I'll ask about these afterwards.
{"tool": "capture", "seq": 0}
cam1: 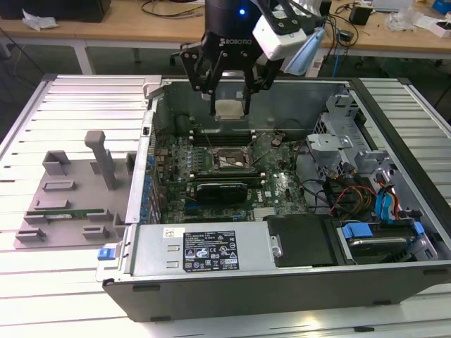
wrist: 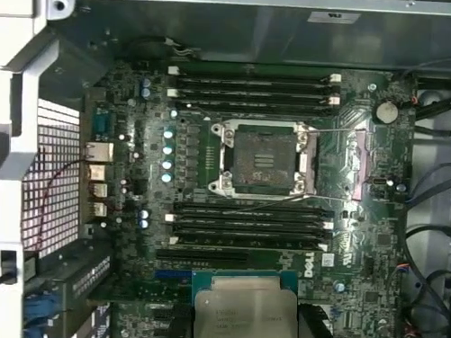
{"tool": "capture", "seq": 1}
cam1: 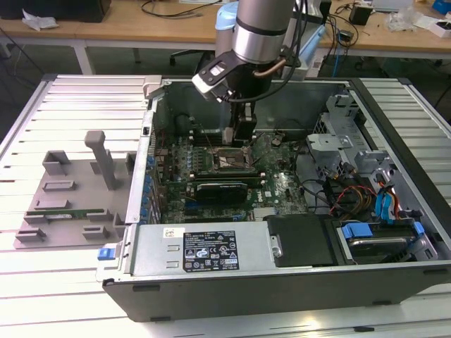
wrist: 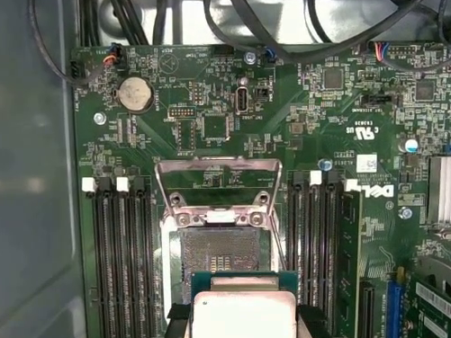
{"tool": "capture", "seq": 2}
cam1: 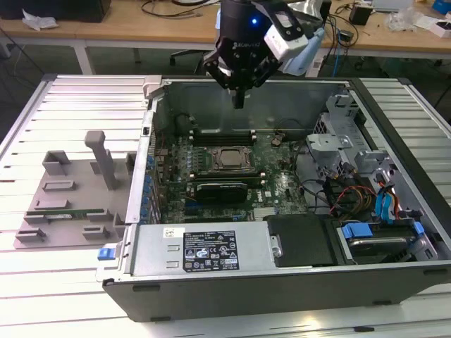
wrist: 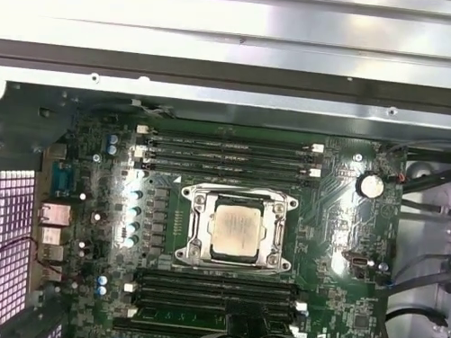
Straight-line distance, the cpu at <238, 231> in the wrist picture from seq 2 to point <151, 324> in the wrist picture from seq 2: 4.5 in.
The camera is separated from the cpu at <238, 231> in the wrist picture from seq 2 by 12.3 in.
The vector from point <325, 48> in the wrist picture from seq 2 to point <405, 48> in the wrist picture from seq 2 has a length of 1.5 in.
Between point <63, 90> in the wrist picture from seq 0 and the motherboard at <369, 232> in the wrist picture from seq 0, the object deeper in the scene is the motherboard at <369, 232> in the wrist picture from seq 0.
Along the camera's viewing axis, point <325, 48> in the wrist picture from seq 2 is 6.6 in out.
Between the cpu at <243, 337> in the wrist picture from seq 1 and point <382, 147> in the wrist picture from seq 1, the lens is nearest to the cpu at <243, 337> in the wrist picture from seq 1.
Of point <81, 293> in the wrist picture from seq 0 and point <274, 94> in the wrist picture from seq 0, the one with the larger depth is point <274, 94> in the wrist picture from seq 0.
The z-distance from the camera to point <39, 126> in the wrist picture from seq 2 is 9.3 in.
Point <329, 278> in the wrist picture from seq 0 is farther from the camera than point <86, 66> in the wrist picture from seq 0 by 3.5 in.
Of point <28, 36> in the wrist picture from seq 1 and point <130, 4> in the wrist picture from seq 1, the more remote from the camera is point <130, 4> in the wrist picture from seq 1.
